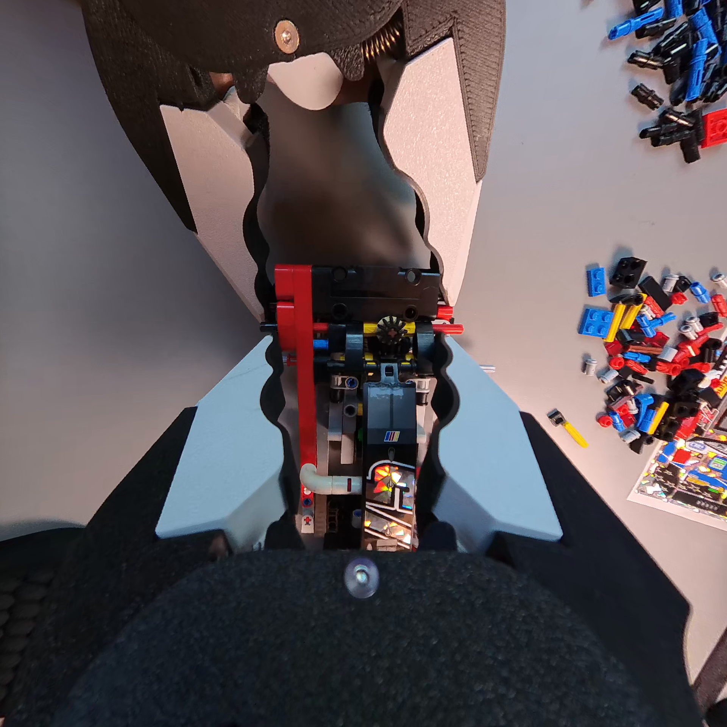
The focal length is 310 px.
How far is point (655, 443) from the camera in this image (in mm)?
213

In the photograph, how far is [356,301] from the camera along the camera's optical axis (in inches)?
5.39

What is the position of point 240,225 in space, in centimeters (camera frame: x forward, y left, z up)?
(11.7, 4.7, 5.3)

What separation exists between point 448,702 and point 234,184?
137mm

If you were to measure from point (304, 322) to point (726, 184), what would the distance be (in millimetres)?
253

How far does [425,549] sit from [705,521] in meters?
0.309

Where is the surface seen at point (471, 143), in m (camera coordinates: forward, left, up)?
(0.100, -0.035, 0.072)

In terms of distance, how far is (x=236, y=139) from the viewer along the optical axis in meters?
0.097

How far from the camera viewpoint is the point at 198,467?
7.2 centimetres

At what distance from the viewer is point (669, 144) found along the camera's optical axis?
0.168 metres

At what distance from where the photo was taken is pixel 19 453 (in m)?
0.194

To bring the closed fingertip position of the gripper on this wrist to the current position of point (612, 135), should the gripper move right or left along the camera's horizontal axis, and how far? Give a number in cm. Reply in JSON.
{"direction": "right", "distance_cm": 13.7}

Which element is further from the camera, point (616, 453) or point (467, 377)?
point (616, 453)

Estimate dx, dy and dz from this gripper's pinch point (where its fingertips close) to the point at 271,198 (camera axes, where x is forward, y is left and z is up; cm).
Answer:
(1.5, 5.1, 7.6)

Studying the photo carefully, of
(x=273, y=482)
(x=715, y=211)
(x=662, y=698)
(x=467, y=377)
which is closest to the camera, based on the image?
(x=662, y=698)

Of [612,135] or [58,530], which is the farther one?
[58,530]

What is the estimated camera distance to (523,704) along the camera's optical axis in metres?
0.038

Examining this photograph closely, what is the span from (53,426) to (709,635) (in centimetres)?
52.5

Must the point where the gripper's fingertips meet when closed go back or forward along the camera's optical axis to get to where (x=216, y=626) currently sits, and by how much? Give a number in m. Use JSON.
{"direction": "back", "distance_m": 0.109}

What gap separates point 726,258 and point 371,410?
23.9 centimetres

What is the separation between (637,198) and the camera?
0.576 ft

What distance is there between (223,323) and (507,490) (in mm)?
171

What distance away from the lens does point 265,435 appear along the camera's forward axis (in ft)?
0.263

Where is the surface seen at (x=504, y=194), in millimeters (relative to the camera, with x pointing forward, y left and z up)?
(172, -80, 96)

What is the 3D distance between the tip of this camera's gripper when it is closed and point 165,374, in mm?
128

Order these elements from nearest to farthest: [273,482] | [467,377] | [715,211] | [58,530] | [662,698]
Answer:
[662,698] → [273,482] → [467,377] → [715,211] → [58,530]
